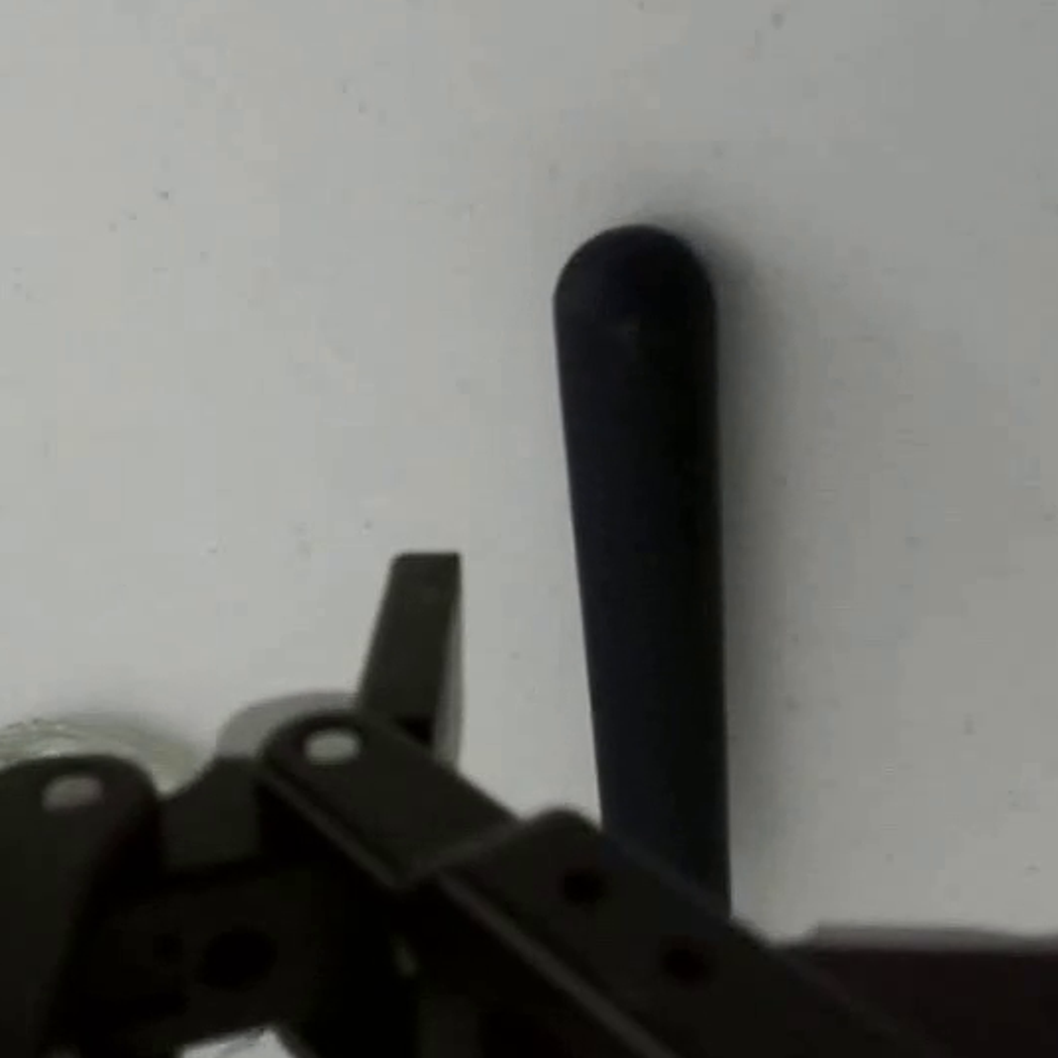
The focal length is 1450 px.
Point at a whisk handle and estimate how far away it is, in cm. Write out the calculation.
Location: (648, 561)
Opposite edges: (576, 567), (721, 564)
Size in the image = sqrt((721 - 576)**2 + (567 - 564)**2) = 145 px
True size ~ 2.3 cm
Distance from the camera = focal length * true size / size in the image = 1450 * 2.3 / 145 = 23.0 cm
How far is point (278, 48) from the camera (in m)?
0.223
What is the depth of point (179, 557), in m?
0.275
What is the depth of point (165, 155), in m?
0.237
